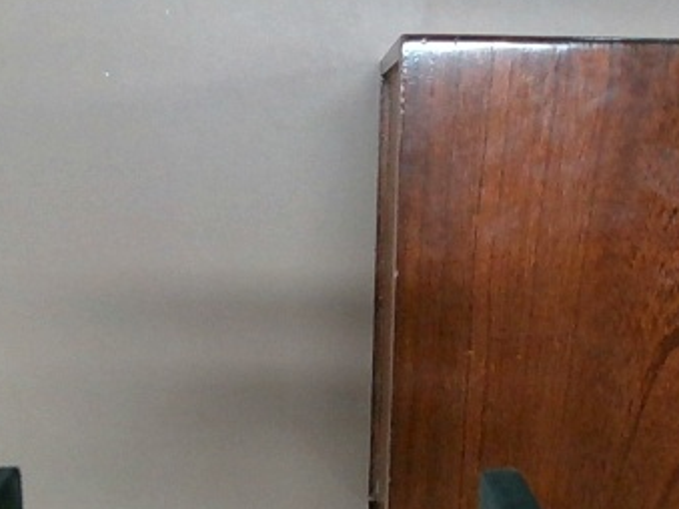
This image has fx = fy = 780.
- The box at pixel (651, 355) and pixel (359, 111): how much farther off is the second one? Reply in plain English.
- Depth-wise, pixel (359, 111) exceeds the box at pixel (651, 355) by 183 mm.
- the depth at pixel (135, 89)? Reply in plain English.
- Pixel (135, 89) sits 564 mm from the camera.
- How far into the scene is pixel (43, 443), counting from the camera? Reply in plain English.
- From the lens, pixel (43, 443) is about 612 mm away.
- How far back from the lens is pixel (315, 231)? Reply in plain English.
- The estimated depth of pixel (315, 231) from the camera is 584 mm.
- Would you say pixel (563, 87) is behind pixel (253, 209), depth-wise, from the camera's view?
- no
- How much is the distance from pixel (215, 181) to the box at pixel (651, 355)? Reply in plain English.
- The vector from pixel (215, 181) to the box at pixel (651, 355) has a length of 327 mm.
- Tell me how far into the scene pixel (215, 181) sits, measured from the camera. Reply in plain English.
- In this image, the depth of pixel (215, 181) is roughly 577 mm.
